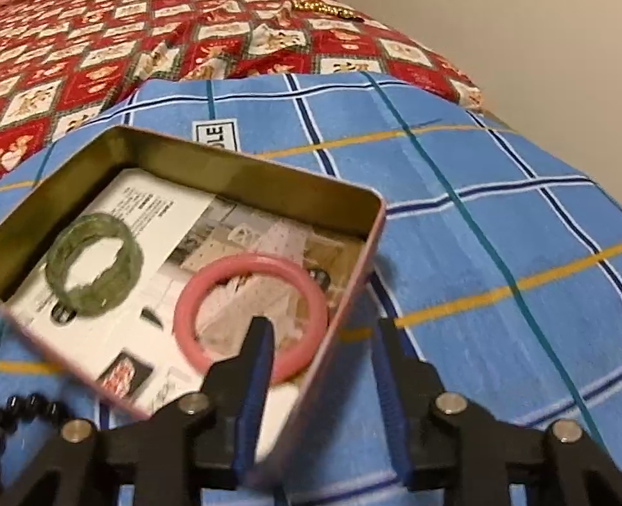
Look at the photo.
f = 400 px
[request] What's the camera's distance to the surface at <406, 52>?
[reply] about 505 mm
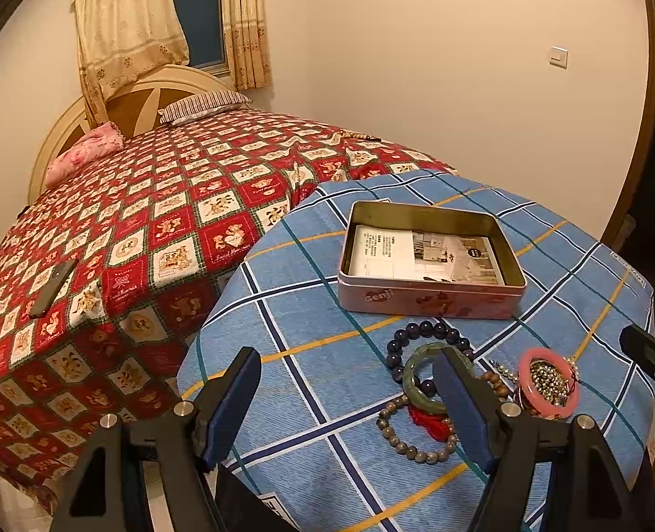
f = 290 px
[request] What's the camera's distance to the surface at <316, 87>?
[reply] about 2093 mm
